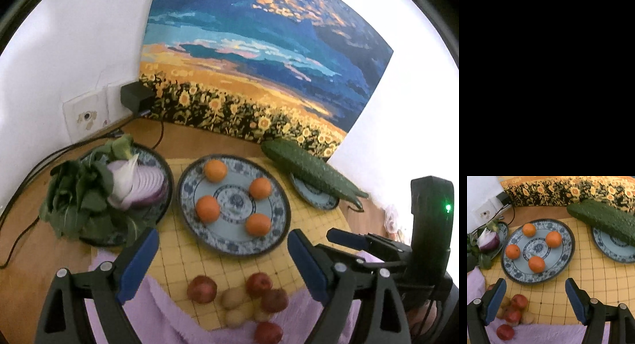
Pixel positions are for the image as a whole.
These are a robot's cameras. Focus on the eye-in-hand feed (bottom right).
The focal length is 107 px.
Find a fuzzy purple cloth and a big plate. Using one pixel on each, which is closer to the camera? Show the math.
Fuzzy purple cloth: pixel (553, 340), depth ≈ 12.7 cm
Big plate: pixel (564, 257), depth ≈ 21.0 cm
Comparison: 12.7 < 21.0
Answer: fuzzy purple cloth
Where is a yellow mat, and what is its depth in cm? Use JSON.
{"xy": [597, 291], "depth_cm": 15.7}
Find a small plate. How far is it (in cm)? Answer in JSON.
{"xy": [611, 249], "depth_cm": 18.1}
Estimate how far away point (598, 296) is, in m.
0.152
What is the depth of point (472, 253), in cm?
25.8
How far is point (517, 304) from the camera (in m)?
0.170
